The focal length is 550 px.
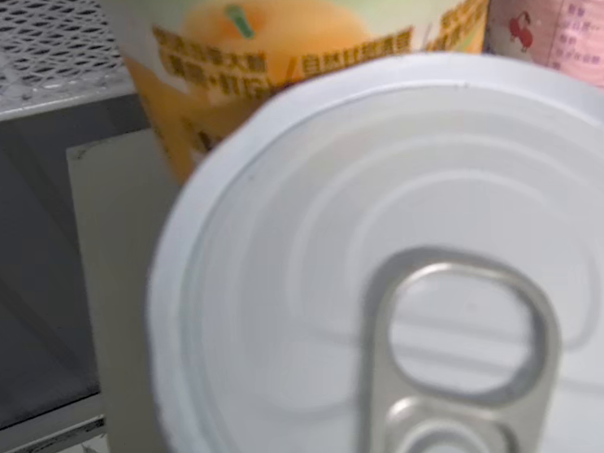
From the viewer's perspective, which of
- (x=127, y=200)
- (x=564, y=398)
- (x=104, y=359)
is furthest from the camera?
(x=127, y=200)

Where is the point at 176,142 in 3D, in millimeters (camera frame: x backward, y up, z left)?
(-115, 15, 22)

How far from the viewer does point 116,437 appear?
0.123 m

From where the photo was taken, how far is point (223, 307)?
0.217ft

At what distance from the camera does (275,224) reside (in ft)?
0.239

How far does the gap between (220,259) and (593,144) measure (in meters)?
0.056

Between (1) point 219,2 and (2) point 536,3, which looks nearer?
(1) point 219,2

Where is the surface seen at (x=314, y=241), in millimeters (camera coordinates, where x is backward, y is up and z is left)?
(-71, -2, -2)

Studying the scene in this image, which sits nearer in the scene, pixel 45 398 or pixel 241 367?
pixel 241 367

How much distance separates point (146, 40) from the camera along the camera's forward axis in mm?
97

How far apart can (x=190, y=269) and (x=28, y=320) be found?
43.0cm

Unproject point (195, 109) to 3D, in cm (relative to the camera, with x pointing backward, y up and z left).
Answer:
(-10.3, 1.8, 1.7)

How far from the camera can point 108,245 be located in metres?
0.153

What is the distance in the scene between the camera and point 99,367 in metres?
0.133

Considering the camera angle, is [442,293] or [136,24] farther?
[136,24]

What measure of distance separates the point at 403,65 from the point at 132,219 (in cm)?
9.4

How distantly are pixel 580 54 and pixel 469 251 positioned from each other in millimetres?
95

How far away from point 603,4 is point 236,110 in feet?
0.302

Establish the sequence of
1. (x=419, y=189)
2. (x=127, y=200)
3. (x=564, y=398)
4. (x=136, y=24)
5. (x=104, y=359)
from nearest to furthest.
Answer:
1. (x=564, y=398)
2. (x=419, y=189)
3. (x=136, y=24)
4. (x=104, y=359)
5. (x=127, y=200)

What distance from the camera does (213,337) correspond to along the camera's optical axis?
64 mm

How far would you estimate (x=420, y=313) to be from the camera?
6.3 cm

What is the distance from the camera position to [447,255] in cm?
6.7

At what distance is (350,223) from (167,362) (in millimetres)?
27
